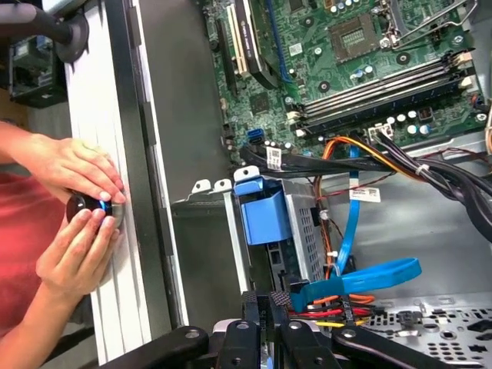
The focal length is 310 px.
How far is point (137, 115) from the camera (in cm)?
21.1
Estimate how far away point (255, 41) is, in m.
0.273
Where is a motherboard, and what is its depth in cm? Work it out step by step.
Pixel: (311, 71)
Edges: (218, 83), (472, 63)
Size in pixels = √((472 − 218)² + (83 − 63)²) = 255 px
Real size ≈ 25.2 cm
Distance = focal length × real size ÷ size in pixels = 310 × 25.2 ÷ 255 = 30.6 cm
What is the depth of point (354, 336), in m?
0.104
